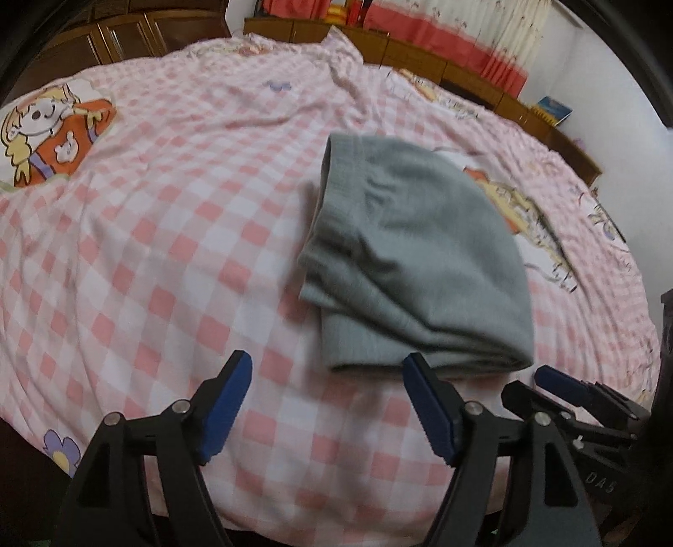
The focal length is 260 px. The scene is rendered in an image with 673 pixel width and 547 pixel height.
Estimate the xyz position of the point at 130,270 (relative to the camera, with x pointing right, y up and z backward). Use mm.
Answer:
(-122, 11, -128)

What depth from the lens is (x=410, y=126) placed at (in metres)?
0.371

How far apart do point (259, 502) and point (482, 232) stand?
224 millimetres

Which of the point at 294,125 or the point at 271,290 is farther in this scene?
the point at 294,125

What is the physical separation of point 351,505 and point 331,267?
0.444ft

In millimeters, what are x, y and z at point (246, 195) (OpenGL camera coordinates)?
(-59, 69, -179)

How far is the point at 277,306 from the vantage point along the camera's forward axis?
0.140m

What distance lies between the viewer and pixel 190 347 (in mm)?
123

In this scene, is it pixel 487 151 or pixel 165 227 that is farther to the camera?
pixel 487 151

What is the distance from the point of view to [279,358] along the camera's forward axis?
0.433 ft

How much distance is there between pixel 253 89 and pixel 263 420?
446mm

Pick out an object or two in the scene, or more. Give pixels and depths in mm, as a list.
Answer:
- grey pants (415, 261): 128 mm
- pink checked bedsheet (147, 252): 133 mm

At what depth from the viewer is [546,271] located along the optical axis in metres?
0.221

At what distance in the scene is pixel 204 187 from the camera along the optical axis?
0.169 metres

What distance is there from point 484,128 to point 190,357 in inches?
31.82

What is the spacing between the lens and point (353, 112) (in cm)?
34.3

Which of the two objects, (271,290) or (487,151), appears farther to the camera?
(487,151)

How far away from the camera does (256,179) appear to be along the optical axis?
0.198 metres
